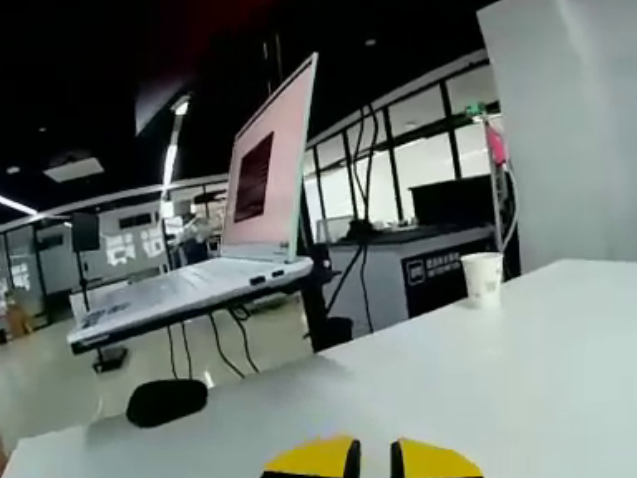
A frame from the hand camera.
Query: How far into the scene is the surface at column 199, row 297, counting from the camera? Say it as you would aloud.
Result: thirty-two centimetres
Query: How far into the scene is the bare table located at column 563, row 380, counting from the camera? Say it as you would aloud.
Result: twenty-four centimetres
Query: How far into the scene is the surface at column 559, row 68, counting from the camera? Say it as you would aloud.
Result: one hundred eighty centimetres
